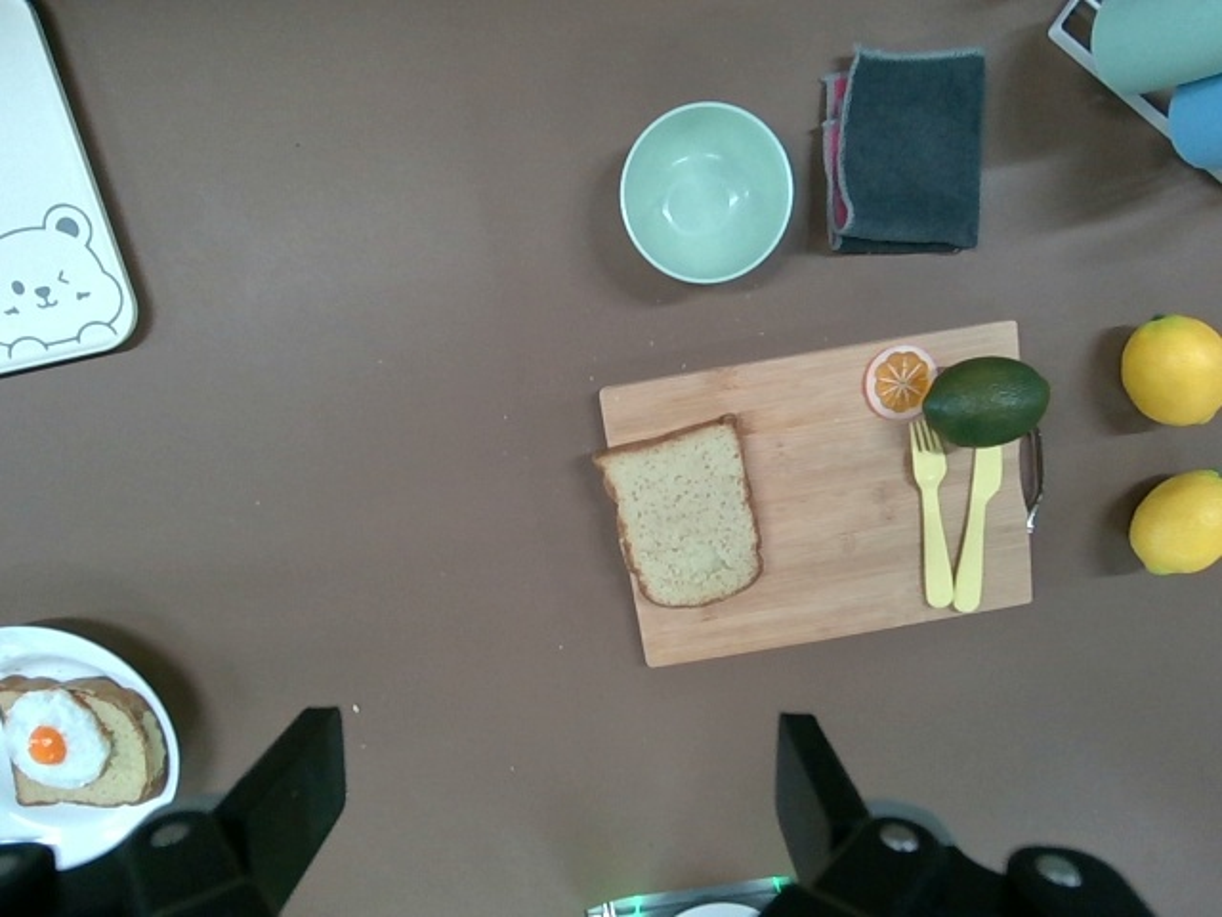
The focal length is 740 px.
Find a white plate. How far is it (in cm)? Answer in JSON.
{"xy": [79, 831], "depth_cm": 64.4}
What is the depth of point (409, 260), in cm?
57.0
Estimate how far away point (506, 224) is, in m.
0.56
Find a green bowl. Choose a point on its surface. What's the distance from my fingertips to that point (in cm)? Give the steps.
Where the fingertips would meet: at (566, 730), depth ≈ 16.4 cm
Green bowl: at (707, 182), depth ≈ 54.6 cm
Forward = object depth − fingertip depth = 54.6 − 16.4 = 38.2 cm
Right of the fingertips ≈ 7.9 cm
Down from the fingertips ≈ -26.7 cm
Distance = √(forward² + right² + down²) = √(38.2² + 7.9² + (-26.7)²) = 47.3 cm
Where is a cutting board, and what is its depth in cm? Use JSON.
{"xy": [837, 501], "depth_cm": 59.6}
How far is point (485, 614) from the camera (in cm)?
62.6
